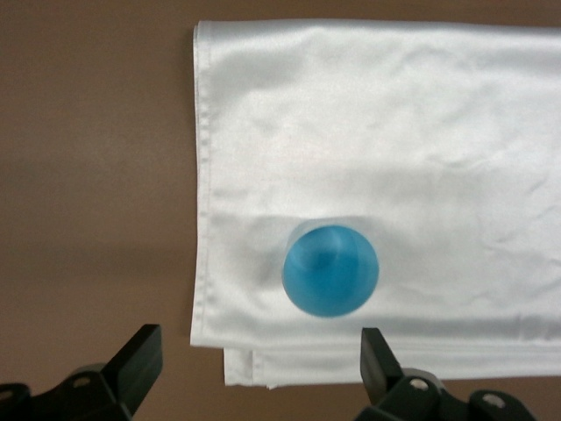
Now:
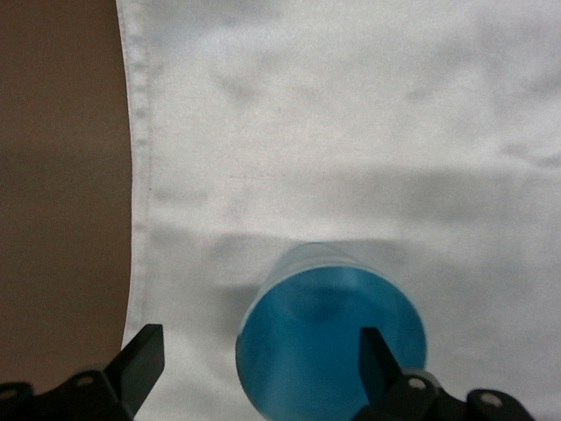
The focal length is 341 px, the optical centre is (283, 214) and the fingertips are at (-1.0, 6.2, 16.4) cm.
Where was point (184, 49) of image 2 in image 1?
[231, 102]
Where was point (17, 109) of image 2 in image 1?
[120, 140]
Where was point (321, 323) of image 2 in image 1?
[320, 268]
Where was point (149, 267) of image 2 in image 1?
[209, 239]
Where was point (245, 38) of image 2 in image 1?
[269, 94]
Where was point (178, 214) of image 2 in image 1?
[228, 205]
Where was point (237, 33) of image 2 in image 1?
[264, 91]
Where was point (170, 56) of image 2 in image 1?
[223, 107]
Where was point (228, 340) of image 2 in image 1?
[262, 283]
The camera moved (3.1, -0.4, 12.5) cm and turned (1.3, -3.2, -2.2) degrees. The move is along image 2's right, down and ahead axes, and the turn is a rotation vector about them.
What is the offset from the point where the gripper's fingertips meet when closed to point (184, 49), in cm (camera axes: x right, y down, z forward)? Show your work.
Same point in image 1: (231, 102)
Lens distortion: small
With the camera's turn undone = (231, 102) rotated by (-1.3, 3.2, 2.2) degrees = (255, 110)
Shift in x = 255 − 184 = 71 px
Pixels from centre = 255 − 283 = -28 px
Depth = (focal length × move right − pixels from centre × move ahead) ÷ shift = (341 × 3.1 − (-28) × 12.5) ÷ 71 = (1057.1 − (-350)) ÷ 71 = 1407.1 ÷ 71 = 19.8 cm
Right of the camera = (x − centre x) × depth ÷ focal length = (184 − 283) × 19.8 ÷ 341 = -5.7 cm
Down from the camera = (y − centre y) × depth ÷ focal length = (49 − 214) × 19.8 ÷ 341 = -9.6 cm
Offset = (right, down, depth) − fingertips = (-5.7, -9.6, 19.8) − (-1.0, 6.2, 16.4) = (-4.7, -15.8, 3.4) cm
Between the fingers? no
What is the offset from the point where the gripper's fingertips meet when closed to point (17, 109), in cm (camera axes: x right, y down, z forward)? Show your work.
Same point in image 1: (120, 140)
Lens distortion: small
With the camera's turn undone = (120, 140) rotated by (-1.3, 3.2, 2.2) degrees = (146, 144)
Shift in x = 146 − 17 = 129 px
Pixels from centre = 146 − 283 = -137 px
Depth = (focal length × move right − pixels from centre × move ahead) ÷ shift = (341 × 3.1 − (-137) × 12.5) ÷ 129 = (1057.1 − (-1712.5)) ÷ 129 = 2769.6 ÷ 129 = 21.5 cm
Right of the camera ≈ -17.0 cm
Down from the camera ≈ -6.7 cm
Offset = (right, down, depth) − fingertips = (-17.0, -6.7, 21.5) − (-1.0, 6.2, 16.4) = (-16.0, -12.9, 5.1) cm
Between the fingers? no
